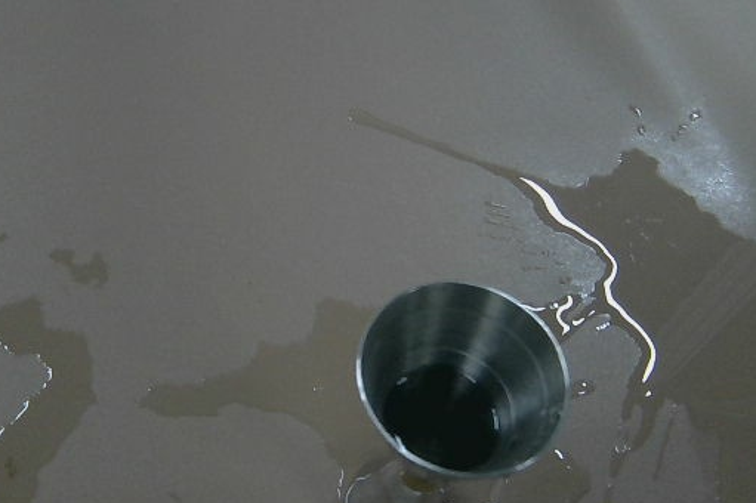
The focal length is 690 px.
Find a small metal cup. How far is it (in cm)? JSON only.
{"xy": [462, 377], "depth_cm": 18.1}
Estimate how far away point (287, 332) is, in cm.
28.8
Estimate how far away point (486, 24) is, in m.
0.42
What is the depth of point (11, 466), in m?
0.25
